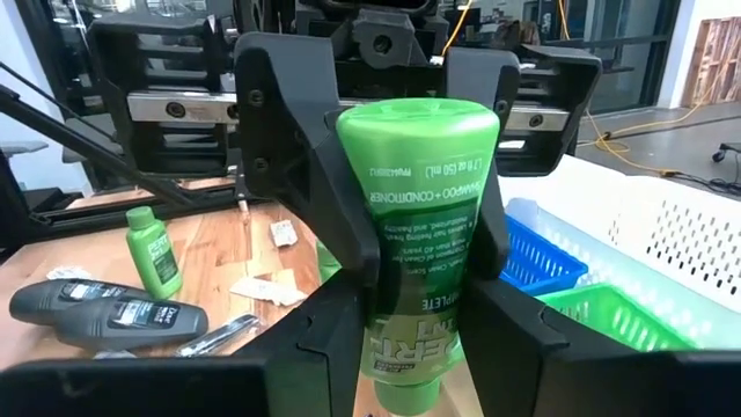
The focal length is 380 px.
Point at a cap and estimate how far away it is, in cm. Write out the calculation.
Location: (408, 400)
Edge pixels: (377, 399), (437, 396)
Size in pixels = √((437 − 377)² + (399 − 396)²) = 60 px
Physical size ≈ 1.8 cm
Depth = focal length × physical size ÷ size in pixels = 380 × 1.8 ÷ 60 = 11.4 cm
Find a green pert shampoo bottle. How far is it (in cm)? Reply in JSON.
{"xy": [418, 140], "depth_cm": 7.8}
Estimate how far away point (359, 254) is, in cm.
8.4
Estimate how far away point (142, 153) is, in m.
0.140
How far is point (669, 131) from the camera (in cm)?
359.0
